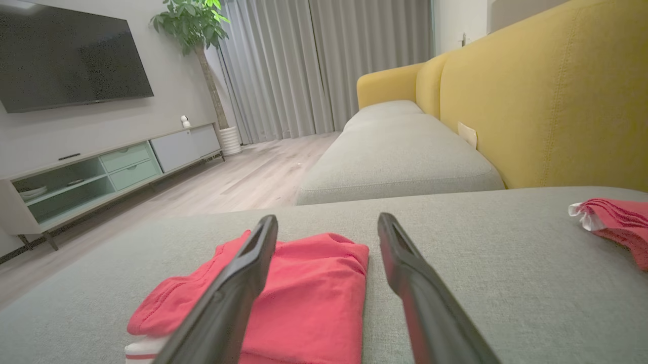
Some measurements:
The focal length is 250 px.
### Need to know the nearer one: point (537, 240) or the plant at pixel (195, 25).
Point (537, 240) is nearer.

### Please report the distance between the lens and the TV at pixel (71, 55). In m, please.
Maybe 1.79 meters.

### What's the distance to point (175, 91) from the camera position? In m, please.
2.92 meters.

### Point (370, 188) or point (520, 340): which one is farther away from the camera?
Probably point (370, 188).

